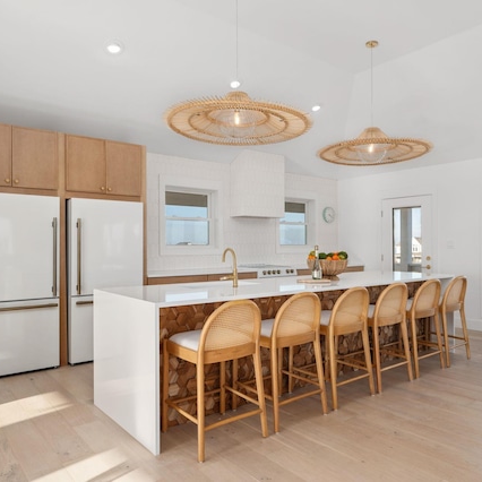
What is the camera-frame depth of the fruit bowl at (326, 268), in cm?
392.6
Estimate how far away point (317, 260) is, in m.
3.867
